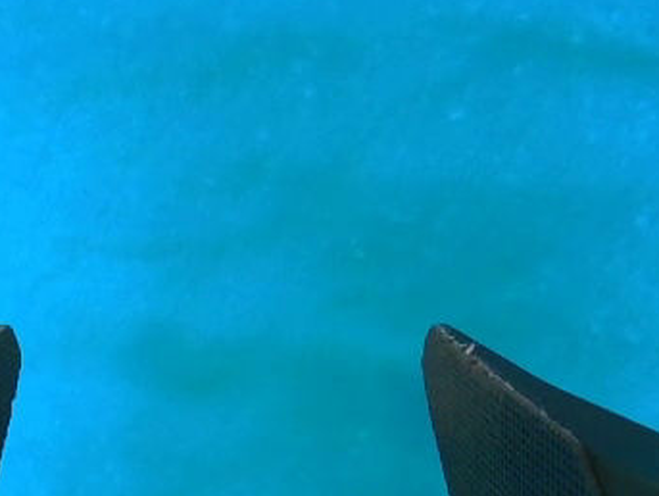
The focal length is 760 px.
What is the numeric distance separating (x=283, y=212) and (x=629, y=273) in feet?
0.270

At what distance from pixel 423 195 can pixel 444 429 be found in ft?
0.216

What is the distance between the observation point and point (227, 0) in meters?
0.193

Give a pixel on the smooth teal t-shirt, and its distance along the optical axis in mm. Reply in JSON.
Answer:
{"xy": [225, 62], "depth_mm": 194}

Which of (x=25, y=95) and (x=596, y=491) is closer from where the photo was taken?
(x=596, y=491)

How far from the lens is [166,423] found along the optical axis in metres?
0.203

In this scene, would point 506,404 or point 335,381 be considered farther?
point 335,381

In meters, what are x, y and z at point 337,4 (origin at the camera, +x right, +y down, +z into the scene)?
(0.002, -0.060, 0.189)

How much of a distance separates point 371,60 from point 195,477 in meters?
0.119

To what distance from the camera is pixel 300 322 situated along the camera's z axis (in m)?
0.196

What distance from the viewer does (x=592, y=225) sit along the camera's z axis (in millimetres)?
184

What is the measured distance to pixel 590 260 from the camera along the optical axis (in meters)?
0.184

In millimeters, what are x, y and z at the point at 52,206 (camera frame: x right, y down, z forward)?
(-78, -12, 204)

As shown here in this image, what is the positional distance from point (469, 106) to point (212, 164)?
6.6cm

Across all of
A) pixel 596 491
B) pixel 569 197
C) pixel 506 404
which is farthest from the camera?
pixel 569 197

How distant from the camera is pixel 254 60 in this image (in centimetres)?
19.3

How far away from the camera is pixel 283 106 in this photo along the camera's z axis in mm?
193

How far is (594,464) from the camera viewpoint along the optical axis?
0.283 feet
